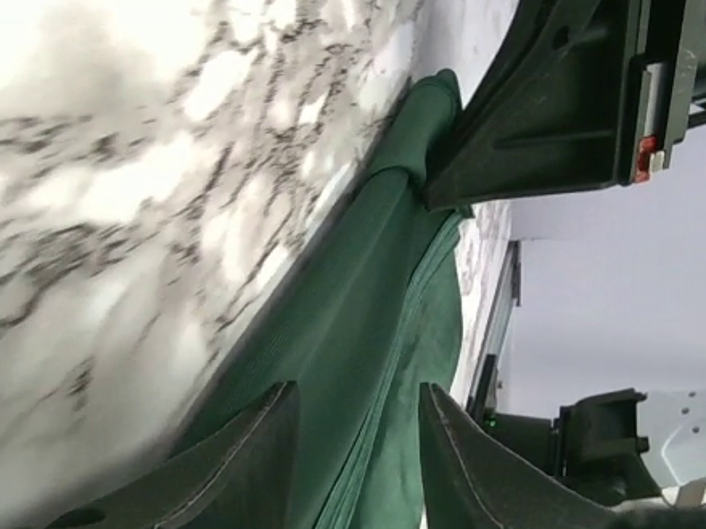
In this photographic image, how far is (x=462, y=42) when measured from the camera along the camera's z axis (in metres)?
0.370

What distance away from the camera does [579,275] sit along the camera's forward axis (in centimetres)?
76.8

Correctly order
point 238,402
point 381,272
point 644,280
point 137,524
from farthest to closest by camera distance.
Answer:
point 644,280 → point 381,272 → point 238,402 → point 137,524

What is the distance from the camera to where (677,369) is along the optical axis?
795 millimetres

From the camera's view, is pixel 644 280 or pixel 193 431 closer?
pixel 193 431

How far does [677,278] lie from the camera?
2.412 feet

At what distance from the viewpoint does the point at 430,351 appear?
0.288 m

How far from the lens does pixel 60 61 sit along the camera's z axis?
0.090 metres

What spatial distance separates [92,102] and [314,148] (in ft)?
0.278

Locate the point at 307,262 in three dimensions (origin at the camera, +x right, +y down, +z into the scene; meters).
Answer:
(-0.012, 0.000, 0.176)

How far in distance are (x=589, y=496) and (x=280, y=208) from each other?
0.423m

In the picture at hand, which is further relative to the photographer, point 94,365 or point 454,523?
point 94,365

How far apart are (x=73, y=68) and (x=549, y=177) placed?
216 mm

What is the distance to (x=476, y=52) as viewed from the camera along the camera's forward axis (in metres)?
0.420

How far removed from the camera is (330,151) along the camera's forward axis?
7.32 inches

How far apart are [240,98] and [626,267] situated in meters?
0.705

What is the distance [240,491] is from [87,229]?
0.148 ft

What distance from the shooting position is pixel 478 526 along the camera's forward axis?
64mm

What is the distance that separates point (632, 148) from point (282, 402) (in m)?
0.192

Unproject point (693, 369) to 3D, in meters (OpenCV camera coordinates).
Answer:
(0.443, 0.135, 0.788)

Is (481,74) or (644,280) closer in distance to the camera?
(481,74)

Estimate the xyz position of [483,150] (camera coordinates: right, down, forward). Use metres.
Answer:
(0.053, -0.046, 0.259)

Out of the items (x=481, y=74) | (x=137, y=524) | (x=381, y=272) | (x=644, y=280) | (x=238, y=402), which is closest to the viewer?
(x=137, y=524)
